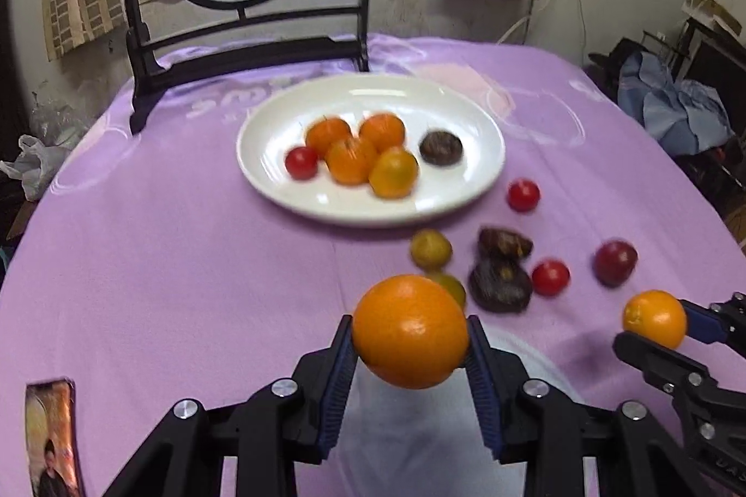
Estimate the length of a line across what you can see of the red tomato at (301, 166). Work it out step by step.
Physical span ≈ 2.9 cm
Edge pixels: (301, 146), (301, 180)
Span in pixels = 180 - 146 = 34 px
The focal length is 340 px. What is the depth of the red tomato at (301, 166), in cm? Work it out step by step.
Depth = focal length × physical span / span in pixels = 340 × 2.9 / 34 = 29.0 cm
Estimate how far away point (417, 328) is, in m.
0.095
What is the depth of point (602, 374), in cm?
19.7
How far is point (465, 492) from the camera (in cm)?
14.7
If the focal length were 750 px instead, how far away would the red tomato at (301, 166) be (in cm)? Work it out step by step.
Depth = focal length × physical span / span in pixels = 750 × 2.9 / 34 = 64.0 cm
